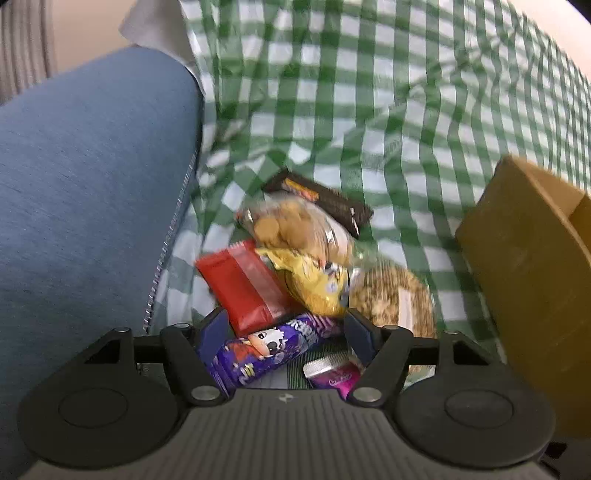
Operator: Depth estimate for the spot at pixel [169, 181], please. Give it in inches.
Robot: 8.0 inches
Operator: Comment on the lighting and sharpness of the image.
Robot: The scene is evenly lit and clear enough to make out the items, though it looks slightly soft.
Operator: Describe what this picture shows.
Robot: A black gripper is positioned over a small pile of packaged snacks on a green and white checked cloth, with a blue upholstered surface on the left and a brown cardboard box on the right.
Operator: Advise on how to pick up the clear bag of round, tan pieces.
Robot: Grip it gently so the pieces inside aren't crushed and the thin plastic doesn't tear.
